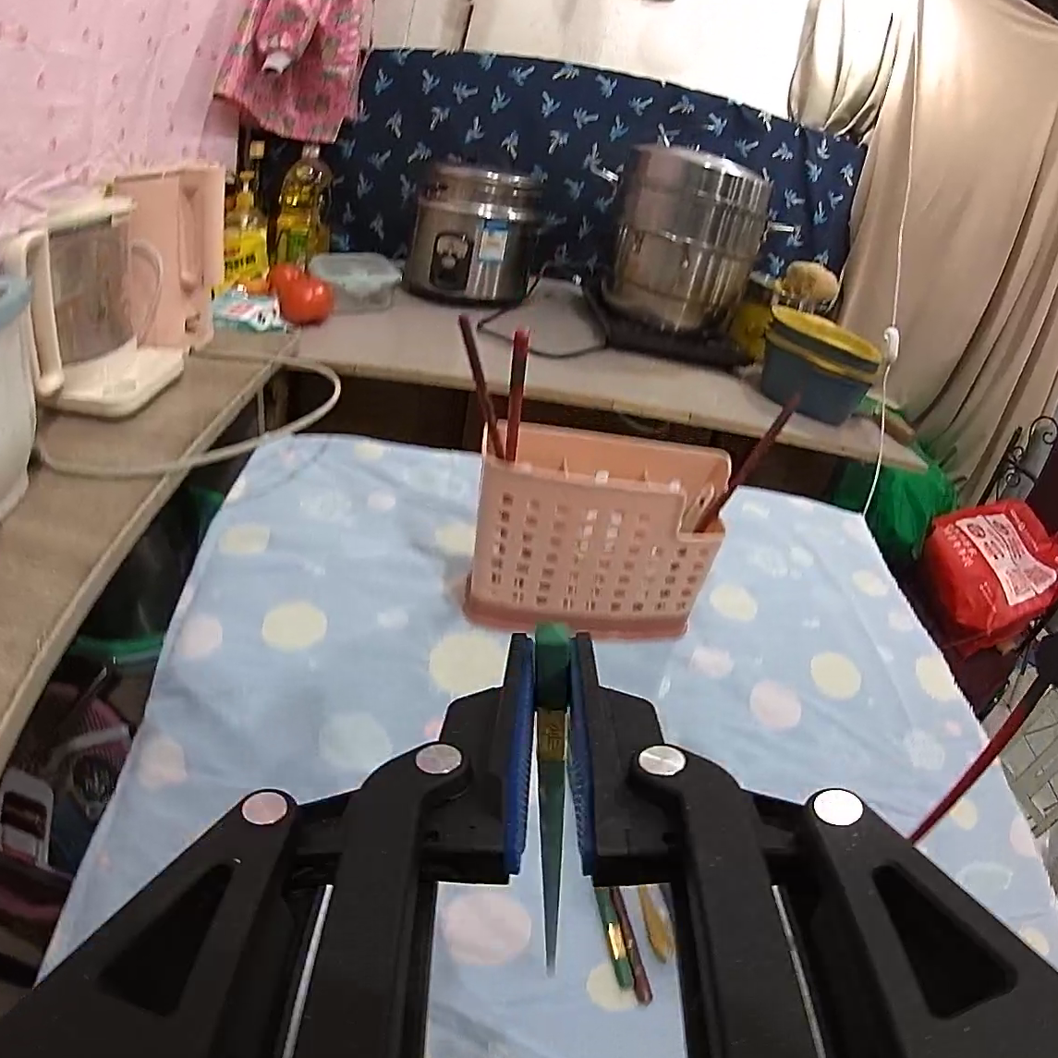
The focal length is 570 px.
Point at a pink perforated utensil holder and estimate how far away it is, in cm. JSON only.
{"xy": [588, 541], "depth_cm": 39.5}
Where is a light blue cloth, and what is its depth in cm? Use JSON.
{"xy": [321, 645], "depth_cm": 38.8}
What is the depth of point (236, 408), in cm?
53.8
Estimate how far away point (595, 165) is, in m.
1.09
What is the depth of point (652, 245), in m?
0.87
